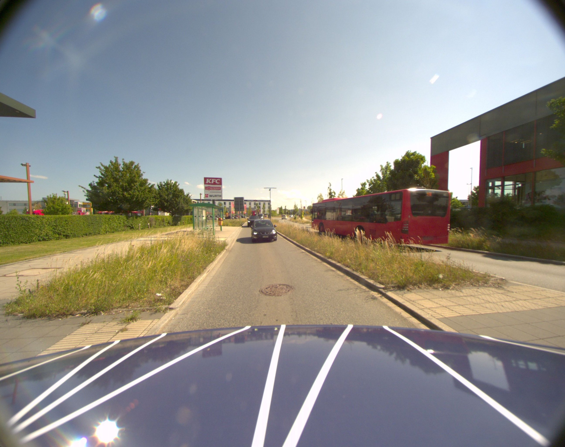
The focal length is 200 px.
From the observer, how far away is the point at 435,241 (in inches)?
320

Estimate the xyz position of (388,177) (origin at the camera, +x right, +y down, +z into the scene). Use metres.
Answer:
(11.77, -5.38, 22.24)

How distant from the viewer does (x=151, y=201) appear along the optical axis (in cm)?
1894

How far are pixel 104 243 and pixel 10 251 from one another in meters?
3.17

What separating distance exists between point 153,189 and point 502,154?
3500cm

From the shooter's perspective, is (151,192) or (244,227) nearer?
(151,192)

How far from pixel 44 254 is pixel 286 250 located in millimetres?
9934

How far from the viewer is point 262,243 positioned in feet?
42.7

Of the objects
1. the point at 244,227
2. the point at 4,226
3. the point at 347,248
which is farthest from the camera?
the point at 244,227

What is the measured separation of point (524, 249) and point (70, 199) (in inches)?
2075

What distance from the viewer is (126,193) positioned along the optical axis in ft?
57.0

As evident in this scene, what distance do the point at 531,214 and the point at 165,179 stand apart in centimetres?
3701

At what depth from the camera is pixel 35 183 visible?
14.8m

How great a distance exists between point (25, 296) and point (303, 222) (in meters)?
36.2

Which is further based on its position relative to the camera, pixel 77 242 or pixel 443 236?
pixel 77 242

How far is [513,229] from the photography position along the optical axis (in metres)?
13.9

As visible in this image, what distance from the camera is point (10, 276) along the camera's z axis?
211 inches

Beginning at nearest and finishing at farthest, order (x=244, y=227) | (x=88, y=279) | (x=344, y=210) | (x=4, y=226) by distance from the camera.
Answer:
(x=88, y=279) < (x=4, y=226) < (x=344, y=210) < (x=244, y=227)

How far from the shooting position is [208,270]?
634cm

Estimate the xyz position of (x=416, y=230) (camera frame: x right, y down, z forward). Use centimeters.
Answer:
(541, 20, 805)

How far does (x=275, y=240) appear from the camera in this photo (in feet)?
43.4

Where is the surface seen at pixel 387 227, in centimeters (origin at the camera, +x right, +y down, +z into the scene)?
(501, 7, 960)

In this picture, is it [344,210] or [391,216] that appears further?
[344,210]
